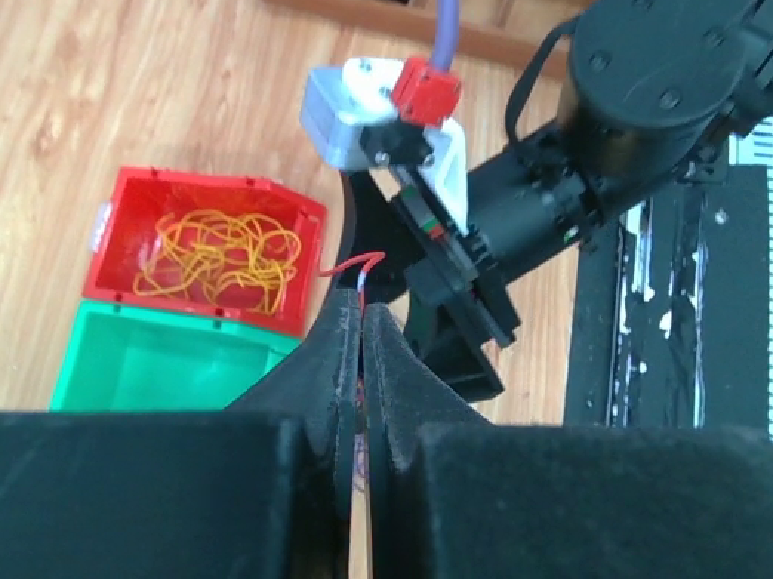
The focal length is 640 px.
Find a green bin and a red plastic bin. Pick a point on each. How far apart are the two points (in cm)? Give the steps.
Green bin: pixel (154, 360), depth ~ 58.4 cm
Red plastic bin: pixel (154, 193), depth ~ 58.1 cm
Gap across the image ~ 15.3 cm
Depth gap = 58.4 - 58.1 = 0.3 cm
Distance = sqrt(gap across the image**2 + depth gap**2) = sqrt(15.3**2 + 0.3**2) = 15.3 cm
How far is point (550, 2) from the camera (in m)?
0.64
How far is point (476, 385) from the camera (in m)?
0.31
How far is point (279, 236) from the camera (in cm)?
58.7
